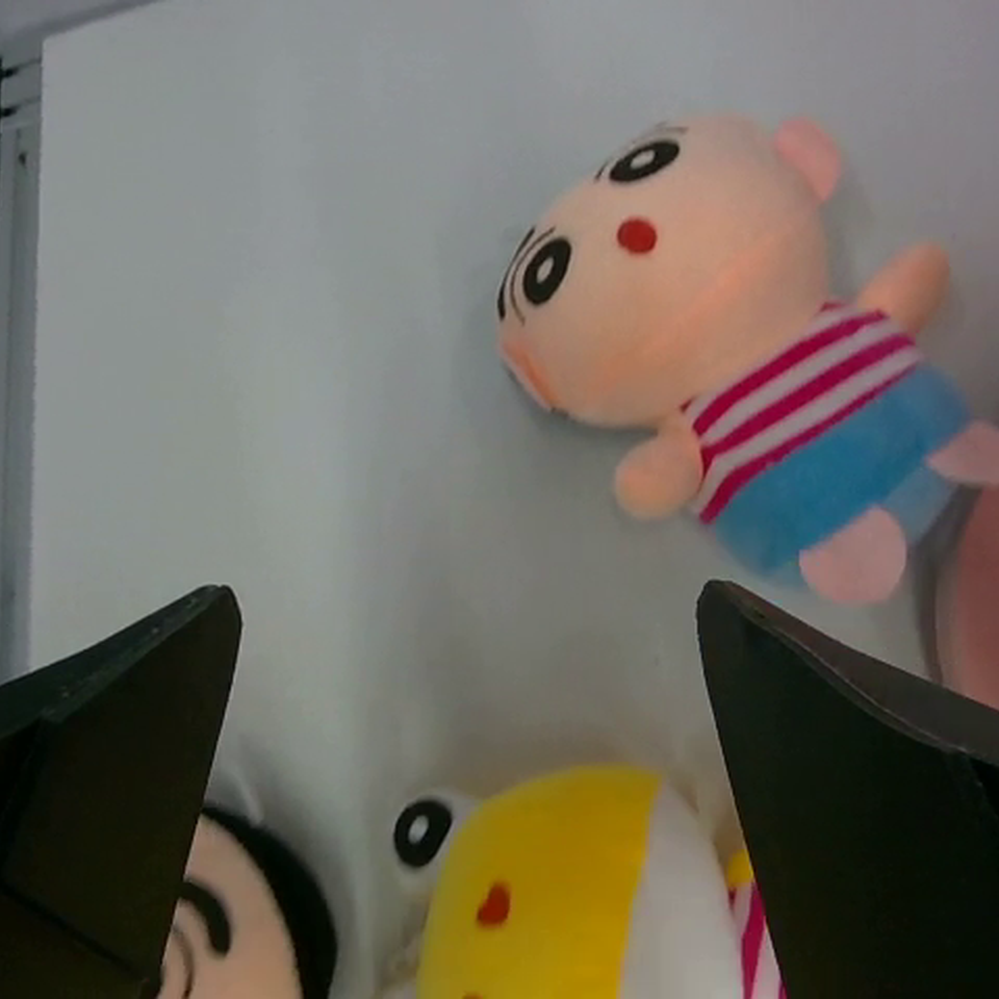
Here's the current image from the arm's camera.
A caption banner slides in from one edge of the photo. From which edge, bottom or top, must it come to cover the yellow animal before the peach-headed doll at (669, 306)?
A. top
B. bottom
B. bottom
Cropping away the lower part of the picture bit by bit, which of the yellow animal or the peach-headed doll is the last to remain?
A. the yellow animal
B. the peach-headed doll
B. the peach-headed doll
